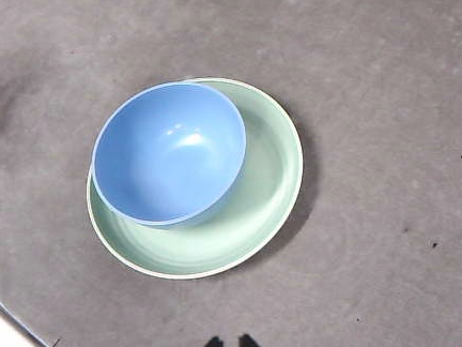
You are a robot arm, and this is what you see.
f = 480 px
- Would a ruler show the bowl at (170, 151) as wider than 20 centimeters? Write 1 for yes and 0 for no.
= 0
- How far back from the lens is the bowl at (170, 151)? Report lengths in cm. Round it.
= 46
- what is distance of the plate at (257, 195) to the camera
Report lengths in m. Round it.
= 0.43
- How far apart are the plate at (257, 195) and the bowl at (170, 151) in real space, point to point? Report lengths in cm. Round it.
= 10
